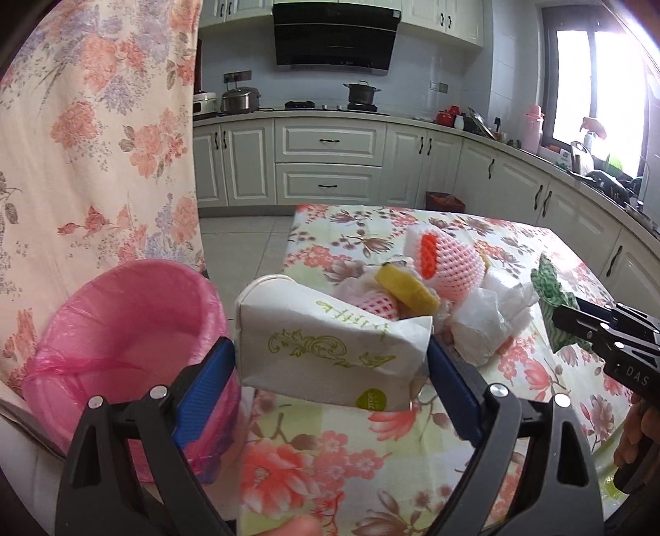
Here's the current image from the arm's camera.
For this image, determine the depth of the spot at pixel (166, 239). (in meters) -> Approximately 0.481 m
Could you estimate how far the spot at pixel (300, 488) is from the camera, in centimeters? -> Approximately 15.0 cm
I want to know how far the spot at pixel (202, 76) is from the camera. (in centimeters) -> Approximately 154.0 cm
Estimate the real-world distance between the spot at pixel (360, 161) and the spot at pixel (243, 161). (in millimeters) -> Approximately 804 mm
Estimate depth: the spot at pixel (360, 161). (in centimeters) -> Approximately 159.7 cm
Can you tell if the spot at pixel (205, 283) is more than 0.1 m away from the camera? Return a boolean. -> True
